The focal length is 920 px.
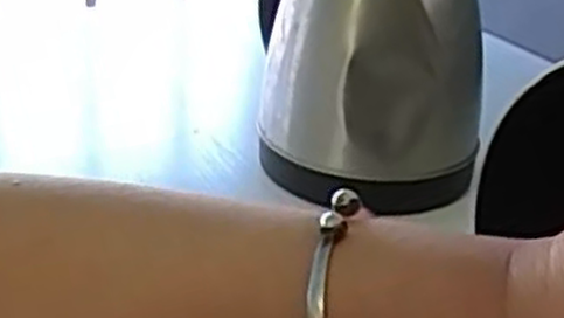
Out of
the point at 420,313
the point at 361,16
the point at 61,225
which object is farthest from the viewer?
the point at 361,16

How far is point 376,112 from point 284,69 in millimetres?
70

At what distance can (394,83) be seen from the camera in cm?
59.0

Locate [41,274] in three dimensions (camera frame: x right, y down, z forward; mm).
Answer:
(-71, 34, 270)

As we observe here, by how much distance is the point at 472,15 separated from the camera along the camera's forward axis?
578mm

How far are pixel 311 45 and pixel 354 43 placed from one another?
1.39 inches

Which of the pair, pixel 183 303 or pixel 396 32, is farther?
pixel 396 32

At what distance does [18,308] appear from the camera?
271 mm

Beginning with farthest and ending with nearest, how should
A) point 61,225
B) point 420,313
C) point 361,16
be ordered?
1. point 361,16
2. point 61,225
3. point 420,313

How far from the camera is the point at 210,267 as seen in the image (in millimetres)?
261

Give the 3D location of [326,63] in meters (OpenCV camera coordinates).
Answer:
(0.028, -0.061, 0.590)

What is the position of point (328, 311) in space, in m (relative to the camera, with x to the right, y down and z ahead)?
(0.013, 0.041, 0.254)

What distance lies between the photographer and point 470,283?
0.244 meters

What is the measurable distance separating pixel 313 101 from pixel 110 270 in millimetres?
350

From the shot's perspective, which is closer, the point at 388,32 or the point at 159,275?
the point at 159,275

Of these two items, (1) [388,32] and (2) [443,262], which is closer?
(2) [443,262]

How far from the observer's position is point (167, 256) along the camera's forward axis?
0.864 ft

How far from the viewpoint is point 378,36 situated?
0.581 metres

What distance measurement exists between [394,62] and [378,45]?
0.049 feet

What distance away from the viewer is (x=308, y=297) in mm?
259

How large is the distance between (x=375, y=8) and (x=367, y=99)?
0.058 m

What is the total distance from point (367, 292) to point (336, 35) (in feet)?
1.153

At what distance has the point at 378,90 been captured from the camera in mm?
590
